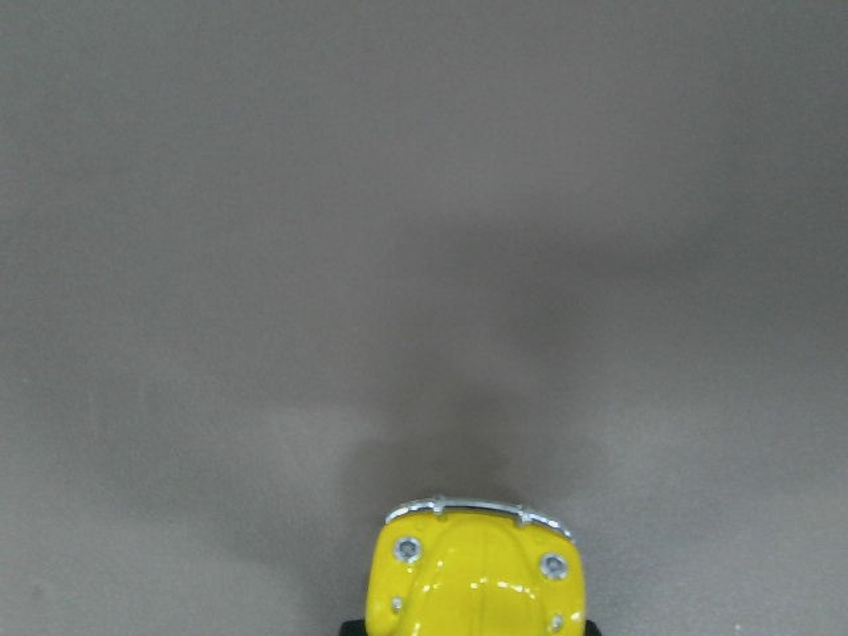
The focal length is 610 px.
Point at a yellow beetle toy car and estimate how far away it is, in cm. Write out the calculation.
Location: (464, 566)
Opposite edges: (372, 566), (581, 566)
Size in the image = 581 - 372 = 209 px
Physical size ≈ 4.4 cm
Depth = focal length · physical size / size in the image = 610 · 4.4 / 209 = 12.8 cm
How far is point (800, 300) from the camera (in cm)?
15.6
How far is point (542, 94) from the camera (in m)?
0.15
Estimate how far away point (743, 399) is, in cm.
15.8
